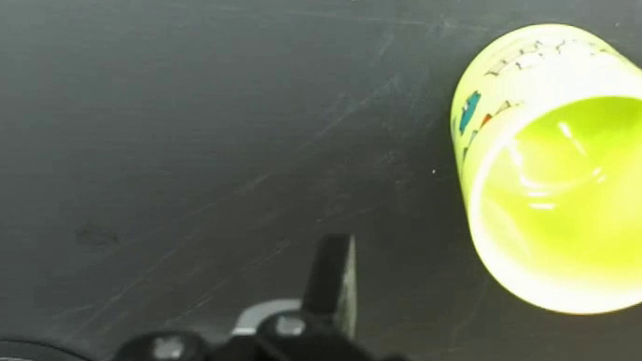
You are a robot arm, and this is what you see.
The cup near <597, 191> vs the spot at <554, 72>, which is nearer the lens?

The spot at <554, 72>, by the look of it.

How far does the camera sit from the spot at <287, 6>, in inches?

The depth is 11.5 inches.

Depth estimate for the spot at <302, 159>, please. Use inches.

It's about 12.7 inches away.

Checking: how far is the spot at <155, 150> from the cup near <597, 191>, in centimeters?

approx 20.0 centimeters

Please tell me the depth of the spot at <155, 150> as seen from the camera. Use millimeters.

The spot at <155, 150> sits about 327 millimeters away.

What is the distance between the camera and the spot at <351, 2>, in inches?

About 11.4 inches.

